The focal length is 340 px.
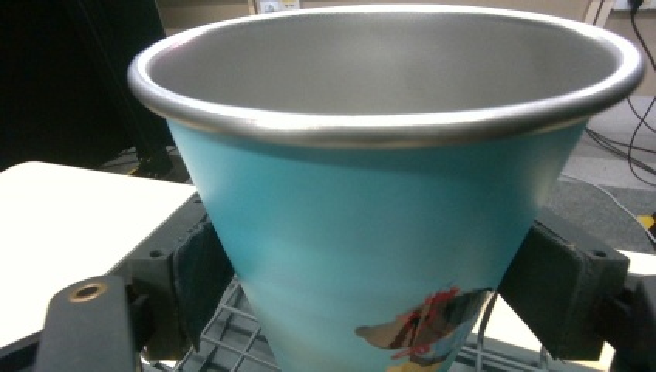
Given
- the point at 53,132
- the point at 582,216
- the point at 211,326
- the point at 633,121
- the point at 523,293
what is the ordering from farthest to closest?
the point at 633,121 → the point at 582,216 → the point at 53,132 → the point at 211,326 → the point at 523,293

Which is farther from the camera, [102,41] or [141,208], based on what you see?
[102,41]

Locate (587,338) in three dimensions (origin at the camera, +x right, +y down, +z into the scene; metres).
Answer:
(0.053, 0.031, 0.069)

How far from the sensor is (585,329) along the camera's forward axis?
0.068 metres

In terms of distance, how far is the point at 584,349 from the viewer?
0.229ft

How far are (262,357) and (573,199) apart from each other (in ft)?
4.891

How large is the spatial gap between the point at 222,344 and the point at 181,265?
0.146 metres

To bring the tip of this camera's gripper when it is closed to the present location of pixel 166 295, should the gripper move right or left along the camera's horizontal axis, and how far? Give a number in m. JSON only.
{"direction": "left", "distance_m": 0.040}

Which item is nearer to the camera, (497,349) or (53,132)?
(497,349)

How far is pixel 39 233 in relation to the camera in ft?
1.083

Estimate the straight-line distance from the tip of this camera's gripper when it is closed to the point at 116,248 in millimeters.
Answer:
281

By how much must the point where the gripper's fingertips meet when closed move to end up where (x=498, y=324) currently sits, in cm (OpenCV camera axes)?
(10.5, 8.6, 11.0)

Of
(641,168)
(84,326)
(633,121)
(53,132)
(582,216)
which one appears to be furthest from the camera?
(633,121)

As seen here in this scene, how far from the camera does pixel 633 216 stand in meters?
1.192

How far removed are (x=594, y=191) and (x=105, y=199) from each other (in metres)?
1.614

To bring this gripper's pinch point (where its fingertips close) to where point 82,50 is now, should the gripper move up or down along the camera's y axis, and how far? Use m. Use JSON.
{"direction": "up", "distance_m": 0.451}

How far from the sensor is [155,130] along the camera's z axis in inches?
51.09

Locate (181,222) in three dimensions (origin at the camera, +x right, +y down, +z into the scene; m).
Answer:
(-0.033, 0.008, 0.075)

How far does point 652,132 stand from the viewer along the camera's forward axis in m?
1.610

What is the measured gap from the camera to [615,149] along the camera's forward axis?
4.936 feet

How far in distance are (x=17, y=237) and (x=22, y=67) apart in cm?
92.2

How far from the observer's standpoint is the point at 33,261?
300mm

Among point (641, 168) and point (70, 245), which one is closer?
point (70, 245)

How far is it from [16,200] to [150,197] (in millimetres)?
165

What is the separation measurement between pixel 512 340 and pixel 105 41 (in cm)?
132.3

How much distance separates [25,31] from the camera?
0.939 meters

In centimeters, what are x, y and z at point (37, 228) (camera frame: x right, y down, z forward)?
(-29.2, 4.3, 33.6)
